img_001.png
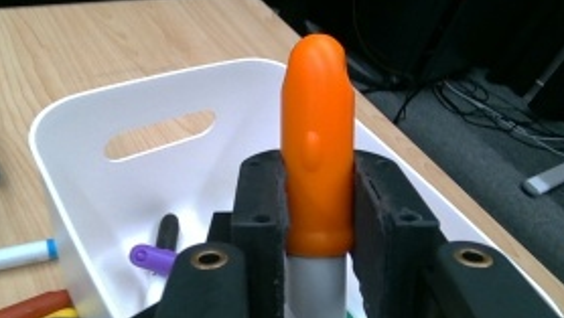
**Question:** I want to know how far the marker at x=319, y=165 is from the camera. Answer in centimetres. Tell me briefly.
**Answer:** Depth: 9.7 centimetres.

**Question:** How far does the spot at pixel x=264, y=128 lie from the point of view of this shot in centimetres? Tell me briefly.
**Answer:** Around 34.1 centimetres.

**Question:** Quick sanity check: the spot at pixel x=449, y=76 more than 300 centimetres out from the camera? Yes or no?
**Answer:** No

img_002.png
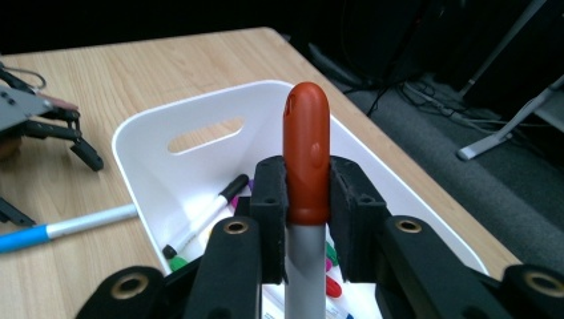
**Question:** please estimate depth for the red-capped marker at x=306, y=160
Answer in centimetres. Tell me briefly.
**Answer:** It's about 9.7 centimetres away.

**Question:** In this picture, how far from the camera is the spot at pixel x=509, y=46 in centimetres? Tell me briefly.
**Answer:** That's 171.0 centimetres.

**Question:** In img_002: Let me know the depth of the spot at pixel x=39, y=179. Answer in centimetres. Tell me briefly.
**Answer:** 32.9 centimetres from the camera.

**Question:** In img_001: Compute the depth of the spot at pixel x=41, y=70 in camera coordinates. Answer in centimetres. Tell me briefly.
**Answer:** It's 46.2 centimetres away.

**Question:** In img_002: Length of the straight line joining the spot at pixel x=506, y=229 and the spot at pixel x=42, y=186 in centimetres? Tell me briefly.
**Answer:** Roughly 168.8 centimetres.

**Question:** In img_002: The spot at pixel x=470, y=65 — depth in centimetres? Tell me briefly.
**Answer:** It's 195.0 centimetres away.

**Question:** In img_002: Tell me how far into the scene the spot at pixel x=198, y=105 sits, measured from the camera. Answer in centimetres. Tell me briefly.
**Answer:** Somewhere near 25.5 centimetres.

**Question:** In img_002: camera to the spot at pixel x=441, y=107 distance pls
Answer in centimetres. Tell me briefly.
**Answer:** Roughly 189.1 centimetres.

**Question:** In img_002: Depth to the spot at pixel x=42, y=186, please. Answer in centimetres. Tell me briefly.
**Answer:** 32.5 centimetres or so.

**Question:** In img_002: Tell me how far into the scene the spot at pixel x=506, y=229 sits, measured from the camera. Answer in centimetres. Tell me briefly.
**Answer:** The camera is 133.8 centimetres from the spot at pixel x=506, y=229.

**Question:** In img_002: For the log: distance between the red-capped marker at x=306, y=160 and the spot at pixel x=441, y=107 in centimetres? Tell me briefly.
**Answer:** It comes to 210.6 centimetres.

